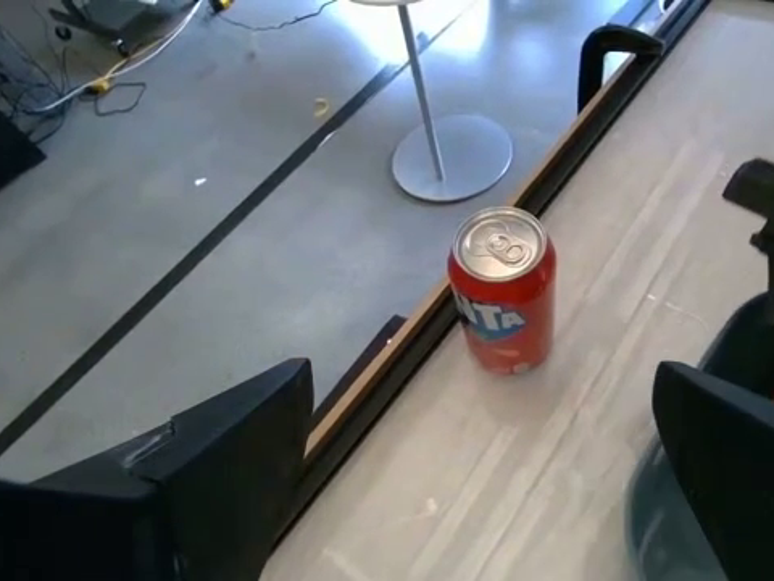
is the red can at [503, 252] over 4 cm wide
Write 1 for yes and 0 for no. 1
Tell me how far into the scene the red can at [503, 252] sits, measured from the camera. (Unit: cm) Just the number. 30.6
